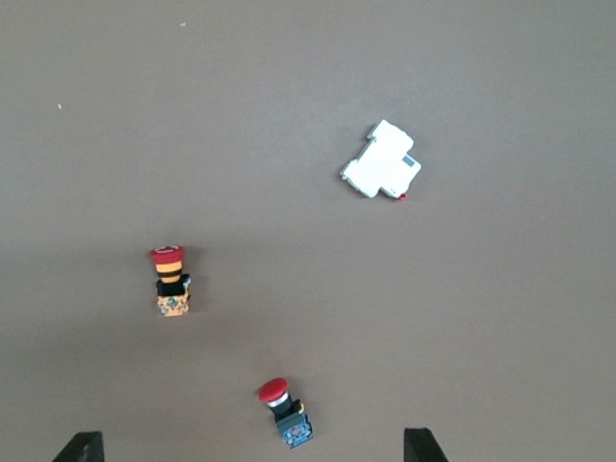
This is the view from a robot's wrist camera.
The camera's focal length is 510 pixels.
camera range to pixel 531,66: 0.600 meters
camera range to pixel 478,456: 0.647 meters
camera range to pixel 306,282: 0.608 meters
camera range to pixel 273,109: 0.586 meters
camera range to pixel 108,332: 0.597 meters
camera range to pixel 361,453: 0.636 meters
